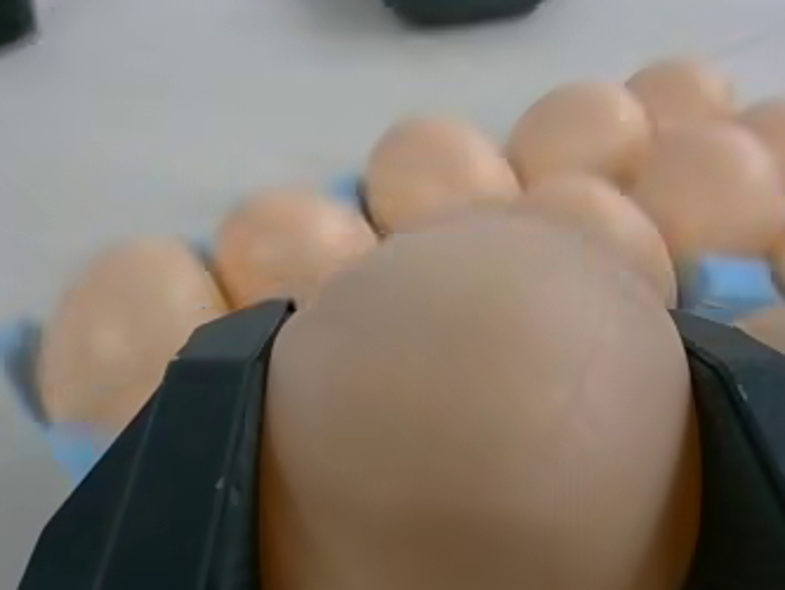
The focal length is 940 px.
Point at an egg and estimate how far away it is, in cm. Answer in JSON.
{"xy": [479, 477], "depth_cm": 6.9}
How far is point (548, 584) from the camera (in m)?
0.069
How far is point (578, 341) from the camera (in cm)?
7.4
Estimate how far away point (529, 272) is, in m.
0.080
